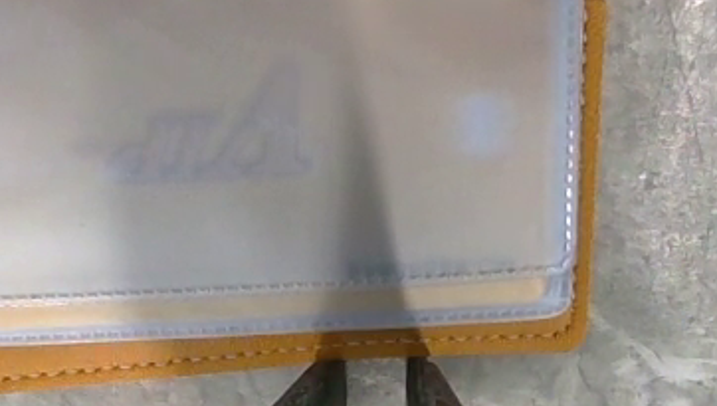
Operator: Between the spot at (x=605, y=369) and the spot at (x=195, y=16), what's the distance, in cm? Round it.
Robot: roughly 9 centimeters
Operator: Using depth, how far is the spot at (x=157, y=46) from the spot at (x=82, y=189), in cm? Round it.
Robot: roughly 2 centimeters
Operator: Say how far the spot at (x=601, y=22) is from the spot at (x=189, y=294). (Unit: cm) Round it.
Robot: roughly 7 centimeters
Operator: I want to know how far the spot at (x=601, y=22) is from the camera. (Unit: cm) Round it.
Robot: roughly 12 centimeters
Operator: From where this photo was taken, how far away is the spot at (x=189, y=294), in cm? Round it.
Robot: roughly 13 centimeters
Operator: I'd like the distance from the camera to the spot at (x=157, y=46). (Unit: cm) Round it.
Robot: roughly 12 centimeters
